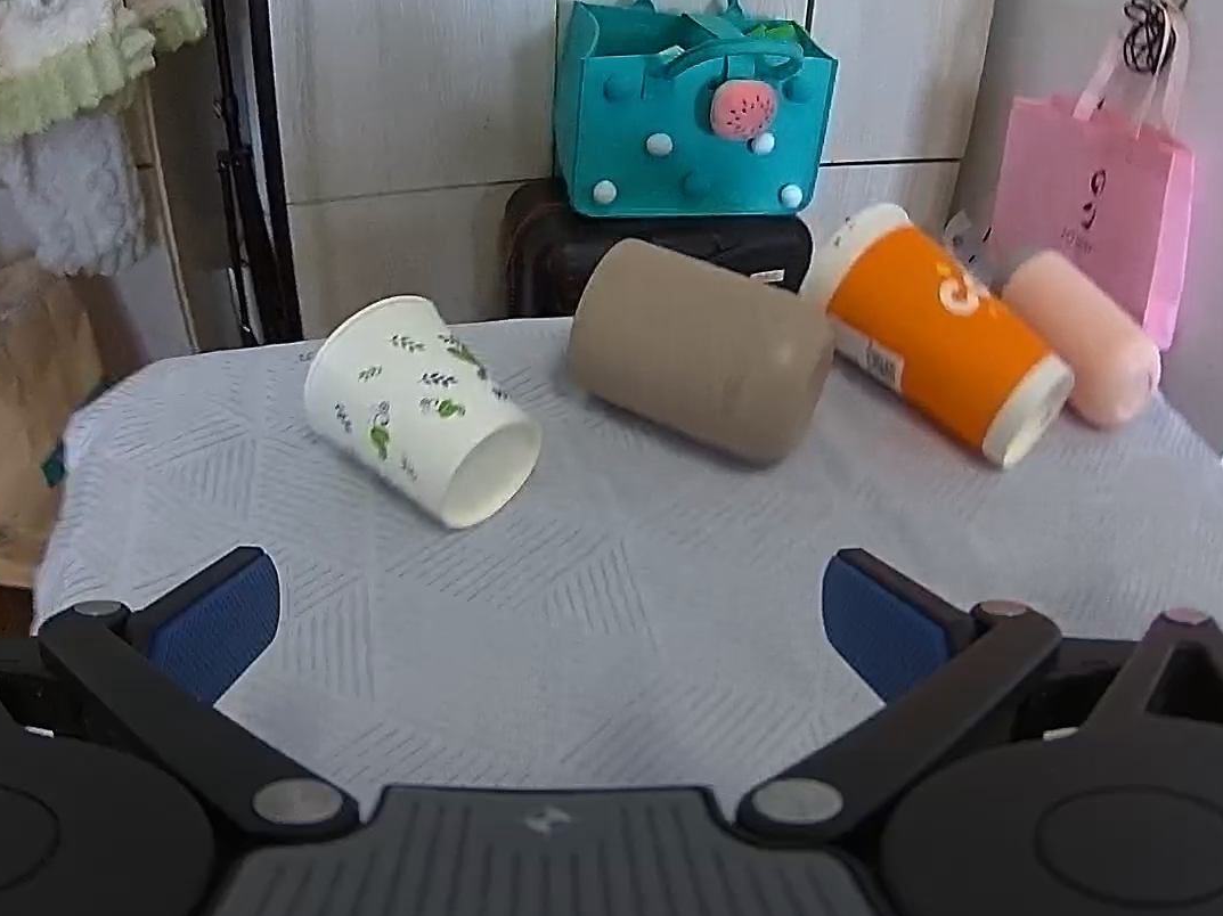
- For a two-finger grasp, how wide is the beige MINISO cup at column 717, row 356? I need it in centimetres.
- 7.2cm.
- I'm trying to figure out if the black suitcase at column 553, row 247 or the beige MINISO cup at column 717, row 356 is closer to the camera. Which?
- The beige MINISO cup.
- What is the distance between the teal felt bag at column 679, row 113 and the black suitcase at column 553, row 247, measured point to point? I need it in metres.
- 0.199m.
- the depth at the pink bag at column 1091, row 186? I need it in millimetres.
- 897mm.
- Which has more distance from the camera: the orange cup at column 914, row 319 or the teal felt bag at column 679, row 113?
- The teal felt bag.
